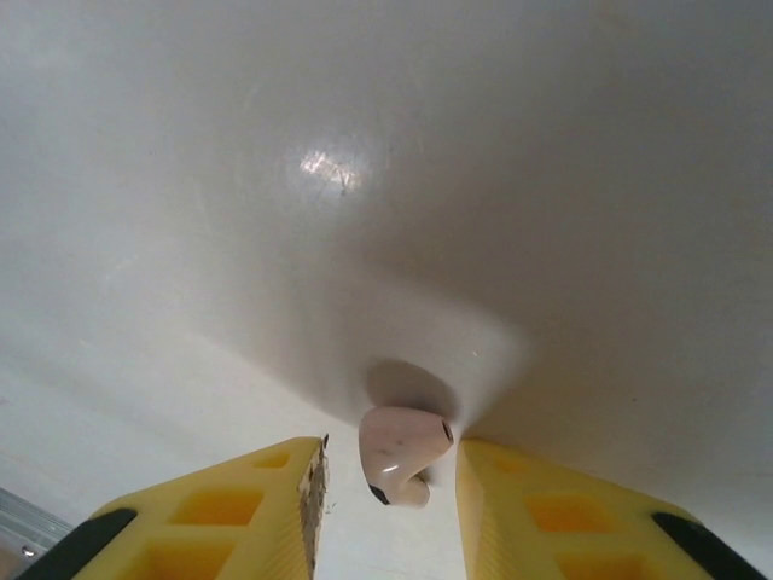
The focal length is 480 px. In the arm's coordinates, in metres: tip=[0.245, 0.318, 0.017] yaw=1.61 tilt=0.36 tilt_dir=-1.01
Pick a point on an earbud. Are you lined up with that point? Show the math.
Earbud: at (404, 440)
Spot straight below the gripper: (391, 459)
Error right in the picture ≈ 0.004 m
Error up in the picture ≈ 0.015 m
Picture right, in the arm's axes = (cos(yaw), sin(yaw)) = (cos(1.61), sin(1.61)) = (-0.039, 0.999)
Picture up, in the arm's axes = (-sin(yaw), cos(yaw)) = (-0.999, -0.039)
Move = error right * picture right + error up * picture up = 0.004 * (-0.039, 0.999) + 0.015 * (-0.999, -0.039) = (-0.015, 0.003) m
Target = tip + move = (0.245, 0.318) + (-0.015, 0.003) = (0.230, 0.321) m
Length of the move = sqrt((-0.015)^2 + 0.003^2) = 0.015 m
Lined up (within 0.02 m)? 0.015 < 0.02, so yes
